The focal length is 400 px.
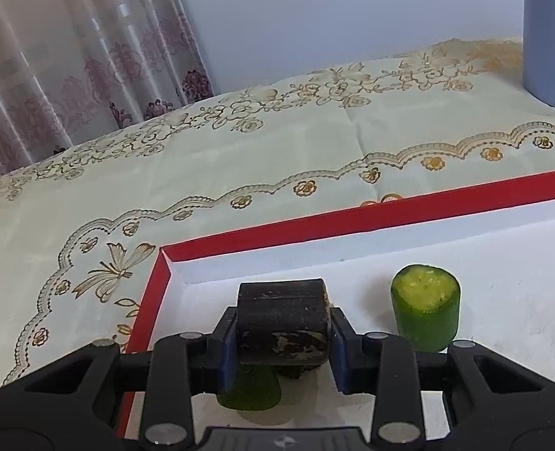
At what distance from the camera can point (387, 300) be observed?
211 millimetres

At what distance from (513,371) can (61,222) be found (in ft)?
1.403

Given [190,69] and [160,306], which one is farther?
[190,69]

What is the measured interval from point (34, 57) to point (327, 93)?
2.372 feet

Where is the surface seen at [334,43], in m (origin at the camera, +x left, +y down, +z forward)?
(-0.163, -0.521, 1.051)

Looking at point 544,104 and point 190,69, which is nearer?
point 544,104

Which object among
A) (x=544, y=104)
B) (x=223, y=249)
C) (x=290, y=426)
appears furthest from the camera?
(x=544, y=104)

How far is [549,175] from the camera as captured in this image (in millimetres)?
202

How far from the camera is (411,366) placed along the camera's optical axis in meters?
0.082

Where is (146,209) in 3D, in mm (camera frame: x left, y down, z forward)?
(122, -15, 357)

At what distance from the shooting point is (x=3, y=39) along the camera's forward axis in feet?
2.170

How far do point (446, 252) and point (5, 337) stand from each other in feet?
1.138

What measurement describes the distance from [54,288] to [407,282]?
0.943 ft

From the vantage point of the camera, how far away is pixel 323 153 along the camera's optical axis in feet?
1.145

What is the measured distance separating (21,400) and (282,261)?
7.58 inches

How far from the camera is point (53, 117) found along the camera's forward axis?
0.808m

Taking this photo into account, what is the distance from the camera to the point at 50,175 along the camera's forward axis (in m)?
0.505

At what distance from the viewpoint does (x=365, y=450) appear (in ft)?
0.187

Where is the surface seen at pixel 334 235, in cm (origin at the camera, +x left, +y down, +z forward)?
(-3.4, 0.6, 23.5)

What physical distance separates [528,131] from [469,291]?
0.640 feet

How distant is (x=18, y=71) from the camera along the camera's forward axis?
2.360 ft

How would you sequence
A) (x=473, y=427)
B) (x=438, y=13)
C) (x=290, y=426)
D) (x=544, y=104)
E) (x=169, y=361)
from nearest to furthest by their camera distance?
(x=473, y=427) → (x=169, y=361) → (x=290, y=426) → (x=544, y=104) → (x=438, y=13)

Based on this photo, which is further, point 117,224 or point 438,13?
point 438,13
